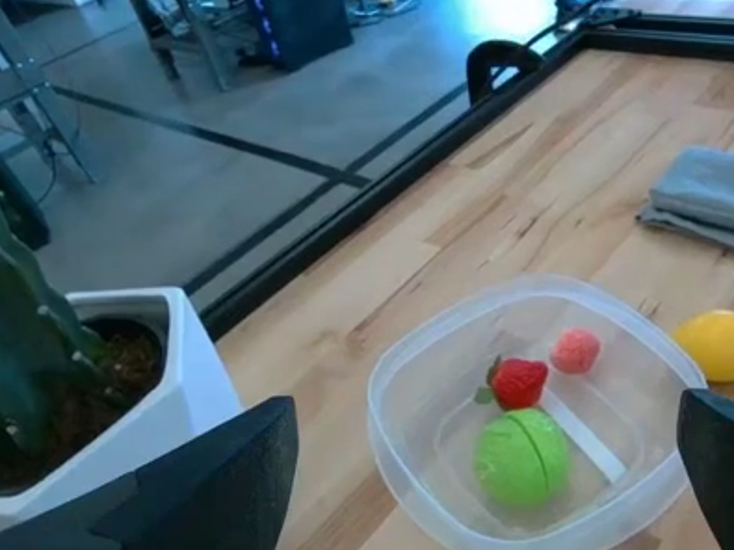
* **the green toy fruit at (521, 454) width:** 0.049 metres.
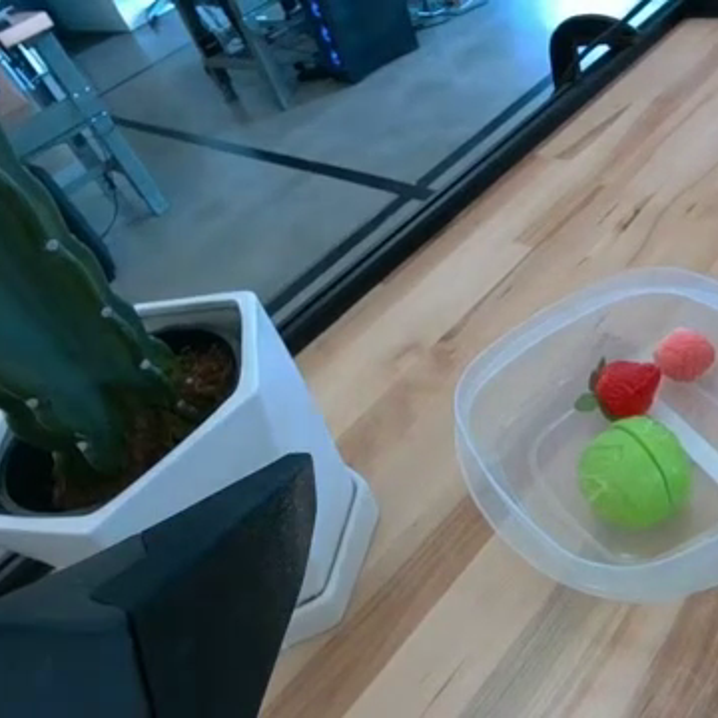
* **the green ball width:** 0.048 metres.
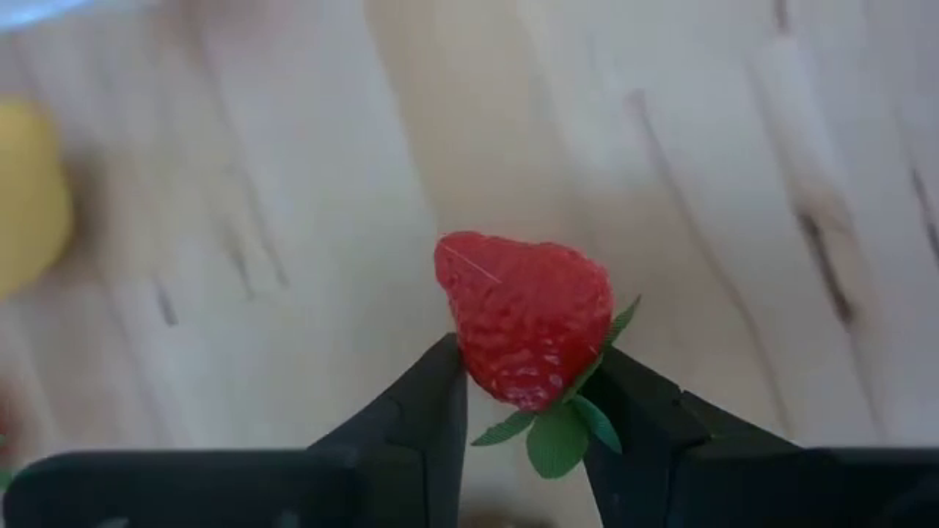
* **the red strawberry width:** 0.029 metres.
